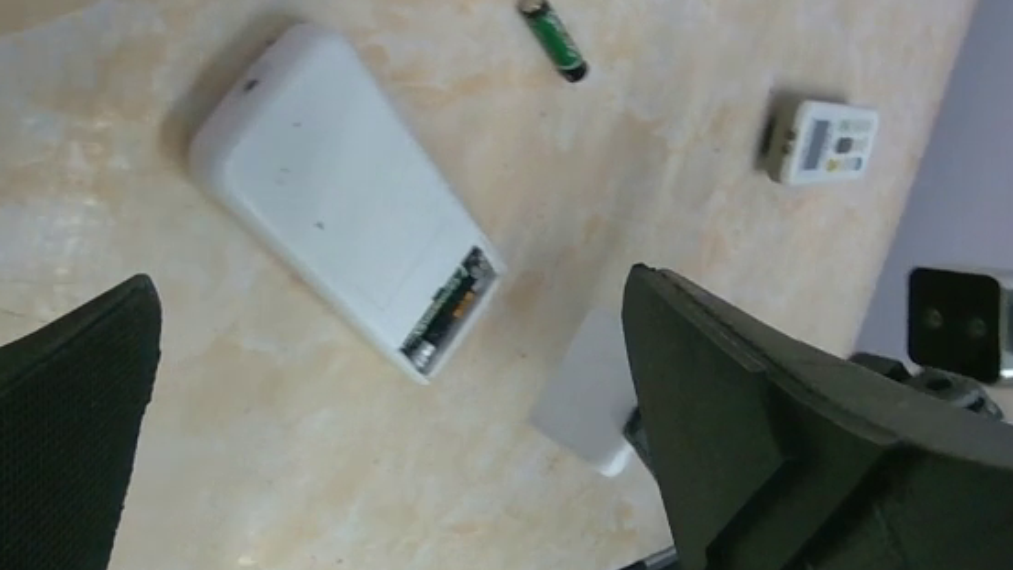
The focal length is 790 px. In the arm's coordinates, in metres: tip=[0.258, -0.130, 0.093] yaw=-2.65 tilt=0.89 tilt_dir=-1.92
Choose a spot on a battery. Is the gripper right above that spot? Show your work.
Battery: at (537, 13)
Going straight down, the gripper lands at: (205, 194)
Error right in the image ≈ 0.134 m
Error up in the image ≈ 0.036 m
Image right, in the arm's axes = (cos(yaw), sin(yaw)) = (cos(-2.65), sin(-2.65)) = (-0.882, -0.472)
Image up, in the arm's axes = (-sin(yaw), cos(yaw)) = (0.472, -0.882)
Move = error right × image right + error up × image up = 0.134 × (-0.882, -0.472) + 0.036 × (0.472, -0.882) = (-0.101, -0.095) m
Goal = tip + move = (0.258, -0.130) + (-0.101, -0.095) = (0.157, -0.225) m
Distance to move = √((-0.101)² + (-0.095)²) = 0.139 m
Lined up (within 0.02 m)? 0.139 ≥ 0.02, so no
